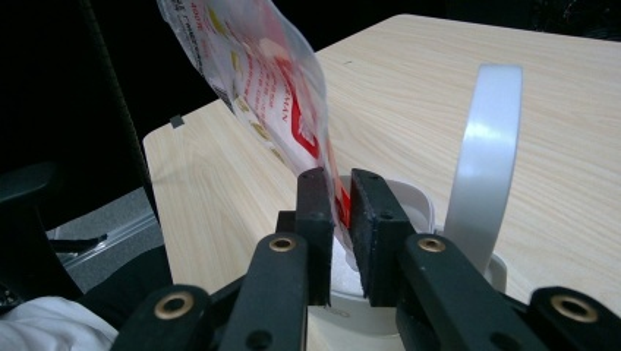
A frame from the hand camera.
The camera sees the lid at (485, 146) at a depth of 77 mm.
The lid at (485, 146) and the spot at pixel (476, 60) sit about 458 mm from each other.
The distance from the camera to the spot at pixel (476, 60) is 458 mm.
